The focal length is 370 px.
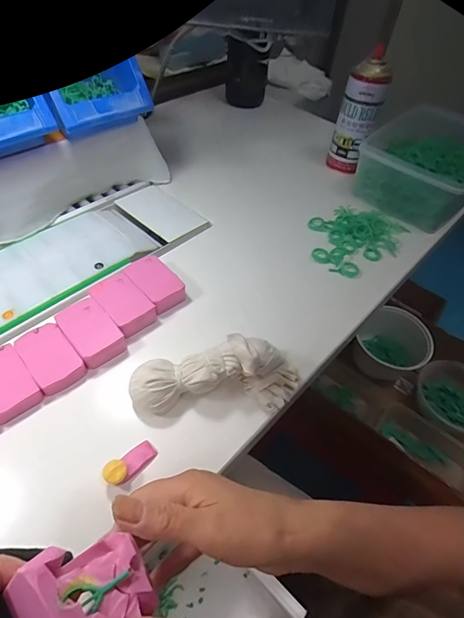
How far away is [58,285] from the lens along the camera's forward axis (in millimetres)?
438

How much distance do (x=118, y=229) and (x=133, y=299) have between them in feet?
0.501

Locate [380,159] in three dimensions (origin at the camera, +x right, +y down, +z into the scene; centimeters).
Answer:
(22.5, -22.6, 56.3)

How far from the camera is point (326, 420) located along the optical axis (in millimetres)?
585

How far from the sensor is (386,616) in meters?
0.223

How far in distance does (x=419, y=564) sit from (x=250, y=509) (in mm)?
113

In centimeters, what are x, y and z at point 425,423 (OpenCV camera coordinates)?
(32.1, 19.0, 61.8)

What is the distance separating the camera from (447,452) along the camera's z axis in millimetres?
615

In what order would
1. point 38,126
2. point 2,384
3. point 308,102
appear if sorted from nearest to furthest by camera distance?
1. point 2,384
2. point 38,126
3. point 308,102

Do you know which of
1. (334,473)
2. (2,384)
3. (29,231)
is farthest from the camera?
(334,473)

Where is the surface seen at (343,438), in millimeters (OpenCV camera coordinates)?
(173, 201, 578)

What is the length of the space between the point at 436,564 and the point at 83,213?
1.792 feet

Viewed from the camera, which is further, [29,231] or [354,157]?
[354,157]

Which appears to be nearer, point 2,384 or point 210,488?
point 210,488

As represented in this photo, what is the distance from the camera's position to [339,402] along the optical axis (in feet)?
2.206

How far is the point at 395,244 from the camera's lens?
0.545 meters

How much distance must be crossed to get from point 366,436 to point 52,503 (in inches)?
20.40

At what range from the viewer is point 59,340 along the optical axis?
1.242 ft

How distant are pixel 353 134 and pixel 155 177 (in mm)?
342

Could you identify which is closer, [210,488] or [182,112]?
[210,488]

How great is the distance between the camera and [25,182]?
1.528 feet

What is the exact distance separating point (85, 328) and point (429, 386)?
599mm

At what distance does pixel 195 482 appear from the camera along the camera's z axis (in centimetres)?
23.7
